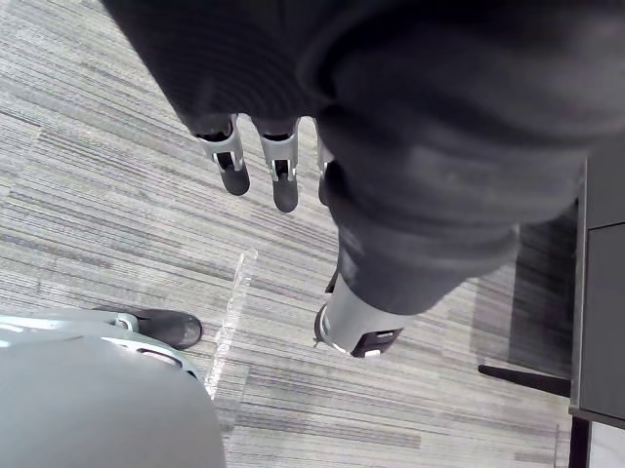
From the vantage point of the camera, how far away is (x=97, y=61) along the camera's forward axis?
564 mm

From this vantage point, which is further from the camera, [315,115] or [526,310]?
[526,310]

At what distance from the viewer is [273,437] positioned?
2.009 ft

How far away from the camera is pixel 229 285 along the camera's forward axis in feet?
1.996

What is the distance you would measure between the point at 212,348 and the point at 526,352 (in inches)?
37.04

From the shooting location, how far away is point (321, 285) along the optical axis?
68.3 centimetres

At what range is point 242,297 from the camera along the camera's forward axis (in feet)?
2.019

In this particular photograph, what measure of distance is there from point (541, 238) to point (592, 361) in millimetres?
538

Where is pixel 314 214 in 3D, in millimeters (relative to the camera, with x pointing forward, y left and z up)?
(693, 14, 67)

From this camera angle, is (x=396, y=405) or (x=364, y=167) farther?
(x=396, y=405)

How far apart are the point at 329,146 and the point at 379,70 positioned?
23 millimetres

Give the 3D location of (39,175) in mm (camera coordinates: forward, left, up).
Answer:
(515, 493, 118)

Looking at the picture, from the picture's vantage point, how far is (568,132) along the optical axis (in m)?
0.048

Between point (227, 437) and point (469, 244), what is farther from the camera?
point (227, 437)

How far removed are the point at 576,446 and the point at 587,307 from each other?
2.133ft

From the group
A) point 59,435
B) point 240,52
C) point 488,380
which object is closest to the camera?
point 240,52

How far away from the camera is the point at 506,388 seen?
88.2cm

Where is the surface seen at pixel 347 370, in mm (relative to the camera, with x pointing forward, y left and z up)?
(691, -62, -297)

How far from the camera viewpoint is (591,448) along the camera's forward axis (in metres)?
0.889

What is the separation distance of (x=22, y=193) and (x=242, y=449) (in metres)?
0.620

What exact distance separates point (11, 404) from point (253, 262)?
0.472m

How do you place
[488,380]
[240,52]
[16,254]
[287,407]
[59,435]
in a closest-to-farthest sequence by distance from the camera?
1. [240,52]
2. [59,435]
3. [16,254]
4. [287,407]
5. [488,380]

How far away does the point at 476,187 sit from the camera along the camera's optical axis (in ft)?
0.197
